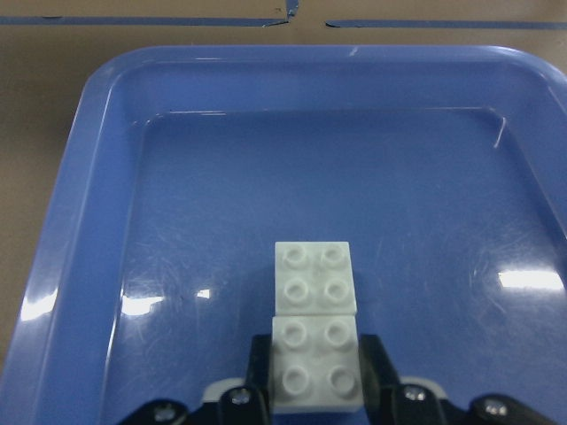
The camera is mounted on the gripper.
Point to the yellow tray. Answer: no yellow tray in this image
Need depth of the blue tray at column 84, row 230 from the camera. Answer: ~6.7 in
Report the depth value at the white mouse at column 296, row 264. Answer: no white mouse visible
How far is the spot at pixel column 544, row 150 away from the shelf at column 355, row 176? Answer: no shelf visible
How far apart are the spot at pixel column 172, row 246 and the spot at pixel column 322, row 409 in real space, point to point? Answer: ~3.9 in
